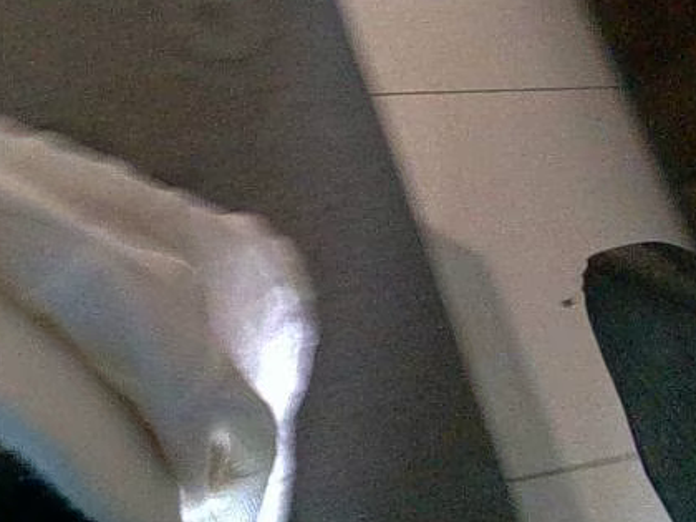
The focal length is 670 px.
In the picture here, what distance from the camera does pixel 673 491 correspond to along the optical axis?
0.091 meters

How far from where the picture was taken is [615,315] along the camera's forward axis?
9.8 centimetres

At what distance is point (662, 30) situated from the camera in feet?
3.024

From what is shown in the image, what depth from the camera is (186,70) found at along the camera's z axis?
48.2cm

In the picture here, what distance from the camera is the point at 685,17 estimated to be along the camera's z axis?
0.907 meters

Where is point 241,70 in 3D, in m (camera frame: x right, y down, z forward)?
(-0.081, -0.144, 0.497)

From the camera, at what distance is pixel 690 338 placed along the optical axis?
8.0 centimetres

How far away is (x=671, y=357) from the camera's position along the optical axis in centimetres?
8.5

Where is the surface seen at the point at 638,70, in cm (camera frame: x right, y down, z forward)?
(40.0, -26.4, 95.2)

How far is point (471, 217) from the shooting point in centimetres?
93.7

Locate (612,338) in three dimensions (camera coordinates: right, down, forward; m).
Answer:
(0.038, 0.011, 0.100)

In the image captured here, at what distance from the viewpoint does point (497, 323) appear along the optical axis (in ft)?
2.973
